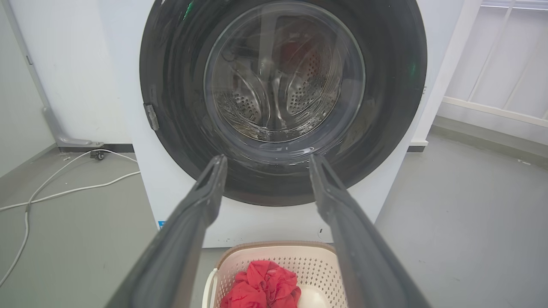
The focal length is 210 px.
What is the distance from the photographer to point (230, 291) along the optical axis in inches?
17.48

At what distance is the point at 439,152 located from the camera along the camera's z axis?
126.3 cm

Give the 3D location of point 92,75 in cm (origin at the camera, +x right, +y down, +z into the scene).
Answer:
(-77.2, -31.4, 88.6)

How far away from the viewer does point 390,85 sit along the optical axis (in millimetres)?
377

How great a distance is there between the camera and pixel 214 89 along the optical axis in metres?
0.415

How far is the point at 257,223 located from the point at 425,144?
3.832 ft

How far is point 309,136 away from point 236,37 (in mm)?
264

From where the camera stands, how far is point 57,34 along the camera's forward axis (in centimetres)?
79.2

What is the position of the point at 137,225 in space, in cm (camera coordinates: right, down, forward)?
(-45.7, 26.4, 71.1)

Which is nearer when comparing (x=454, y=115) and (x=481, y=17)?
(x=481, y=17)

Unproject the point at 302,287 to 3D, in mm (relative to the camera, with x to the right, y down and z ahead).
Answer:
(80, 365, 545)

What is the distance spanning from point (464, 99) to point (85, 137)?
97.90 inches

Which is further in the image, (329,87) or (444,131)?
(444,131)

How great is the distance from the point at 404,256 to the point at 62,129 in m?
1.542

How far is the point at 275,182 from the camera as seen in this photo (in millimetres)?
471

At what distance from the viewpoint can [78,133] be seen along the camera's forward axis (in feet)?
3.324

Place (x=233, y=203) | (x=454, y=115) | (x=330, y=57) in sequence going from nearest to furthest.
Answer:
(x=330, y=57) → (x=233, y=203) → (x=454, y=115)

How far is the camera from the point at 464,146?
53.12 inches

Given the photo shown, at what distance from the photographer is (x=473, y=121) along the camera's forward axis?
157.1 centimetres

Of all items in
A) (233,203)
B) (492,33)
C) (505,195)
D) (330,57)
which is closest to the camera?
(330,57)

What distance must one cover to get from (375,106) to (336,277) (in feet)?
1.313

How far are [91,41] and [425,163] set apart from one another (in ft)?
5.535

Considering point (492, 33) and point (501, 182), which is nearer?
point (501, 182)
